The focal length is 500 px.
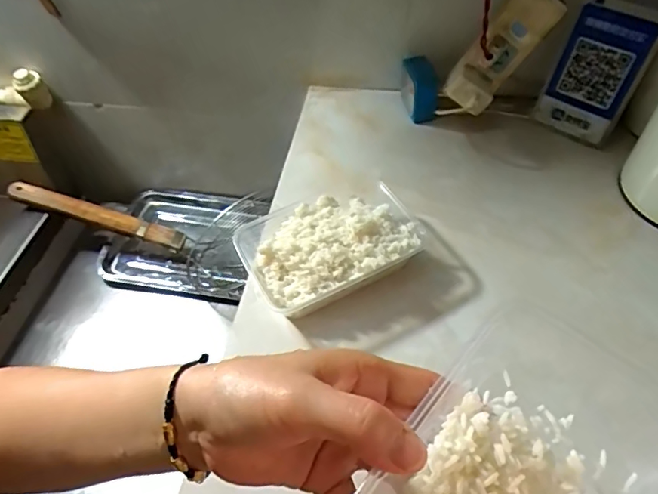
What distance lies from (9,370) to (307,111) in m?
0.451

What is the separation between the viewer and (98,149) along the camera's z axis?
89.2cm

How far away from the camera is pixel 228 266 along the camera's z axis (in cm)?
80.4

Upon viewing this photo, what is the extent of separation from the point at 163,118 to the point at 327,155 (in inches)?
14.40

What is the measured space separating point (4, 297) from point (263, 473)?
659 mm

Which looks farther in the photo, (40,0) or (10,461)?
(40,0)

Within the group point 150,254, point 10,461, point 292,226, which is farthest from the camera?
point 150,254

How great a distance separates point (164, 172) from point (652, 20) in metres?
0.793

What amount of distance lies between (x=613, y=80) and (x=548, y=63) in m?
0.071

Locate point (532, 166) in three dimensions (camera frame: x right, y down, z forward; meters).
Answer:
(0.236, -0.093, 0.575)

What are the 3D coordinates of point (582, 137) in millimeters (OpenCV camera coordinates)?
(294, -128, 576)

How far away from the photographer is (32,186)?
0.780 meters

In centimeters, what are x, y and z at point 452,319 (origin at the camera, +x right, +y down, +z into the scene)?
(11.6, 6.9, 46.6)

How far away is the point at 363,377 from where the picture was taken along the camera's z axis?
0.782 feet

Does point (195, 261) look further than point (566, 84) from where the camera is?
Yes

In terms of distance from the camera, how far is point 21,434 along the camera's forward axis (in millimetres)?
286

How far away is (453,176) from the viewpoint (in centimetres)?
54.9

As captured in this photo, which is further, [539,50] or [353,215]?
[539,50]

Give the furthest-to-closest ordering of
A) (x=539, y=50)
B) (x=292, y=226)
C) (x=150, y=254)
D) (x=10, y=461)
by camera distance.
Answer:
(x=150, y=254)
(x=539, y=50)
(x=292, y=226)
(x=10, y=461)

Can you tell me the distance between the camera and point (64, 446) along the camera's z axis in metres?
0.271

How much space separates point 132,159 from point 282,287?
0.605 m

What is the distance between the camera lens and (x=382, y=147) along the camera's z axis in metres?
0.594

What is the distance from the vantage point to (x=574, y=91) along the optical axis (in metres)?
0.570
